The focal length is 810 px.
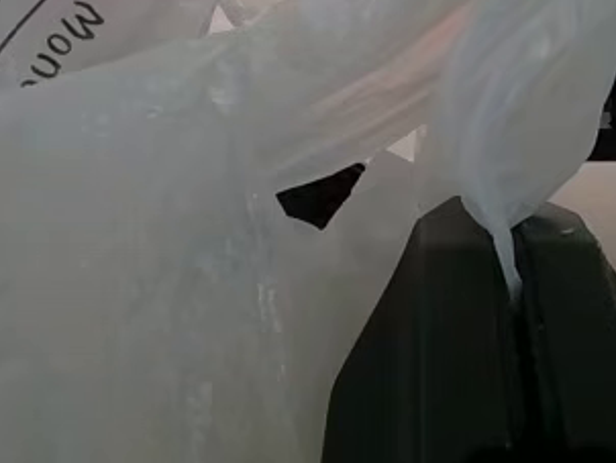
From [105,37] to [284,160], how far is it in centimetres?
5.5

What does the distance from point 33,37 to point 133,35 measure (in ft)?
0.054

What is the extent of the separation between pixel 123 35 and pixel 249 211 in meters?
0.053

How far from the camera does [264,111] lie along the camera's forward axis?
0.108 meters

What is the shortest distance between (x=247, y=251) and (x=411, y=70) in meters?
0.032

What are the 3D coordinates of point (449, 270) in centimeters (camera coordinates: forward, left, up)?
(7.6, -1.3, -0.4)

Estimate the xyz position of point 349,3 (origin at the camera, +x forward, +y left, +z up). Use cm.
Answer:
(10.4, -0.5, 3.0)

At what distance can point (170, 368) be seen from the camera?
109 mm

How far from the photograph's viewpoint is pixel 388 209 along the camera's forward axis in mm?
105

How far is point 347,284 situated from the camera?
0.334 ft

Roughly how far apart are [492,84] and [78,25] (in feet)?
0.270

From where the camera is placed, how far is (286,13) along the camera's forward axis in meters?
0.106

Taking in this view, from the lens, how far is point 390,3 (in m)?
0.102

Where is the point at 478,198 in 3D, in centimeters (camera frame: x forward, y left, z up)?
(8.7, -1.9, 0.4)

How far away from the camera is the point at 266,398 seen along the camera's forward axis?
0.328 ft

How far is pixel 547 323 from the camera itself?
2.62 inches

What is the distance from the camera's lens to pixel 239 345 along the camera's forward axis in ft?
0.341
